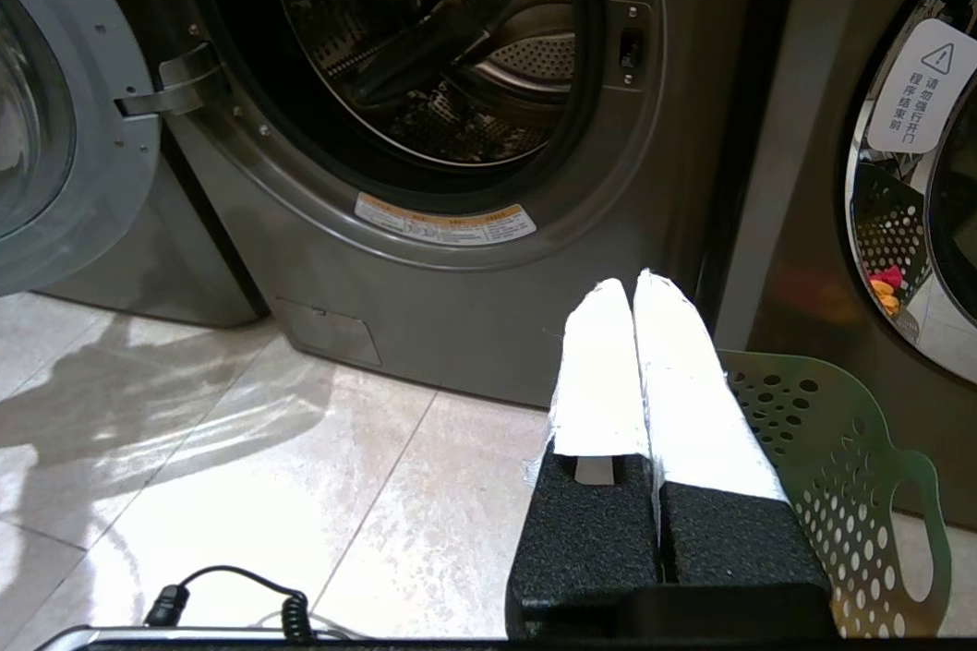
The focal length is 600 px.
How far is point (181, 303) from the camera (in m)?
1.053
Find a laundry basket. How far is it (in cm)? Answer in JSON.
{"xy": [811, 409], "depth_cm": 67.2}
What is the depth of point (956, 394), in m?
0.636
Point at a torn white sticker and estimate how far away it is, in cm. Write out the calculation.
Position in the image: (937, 61)
Edges: (887, 74), (952, 108)
Span in the image = √((952 − 887)² + (108 − 74)²) = 73 px
True span ≈ 5.4 cm
Depth = focal length × true span / span in the image = 600 × 5.4 / 73 = 44.4 cm
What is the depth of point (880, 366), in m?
0.650
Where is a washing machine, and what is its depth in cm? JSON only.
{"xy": [950, 259], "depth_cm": 53.3}
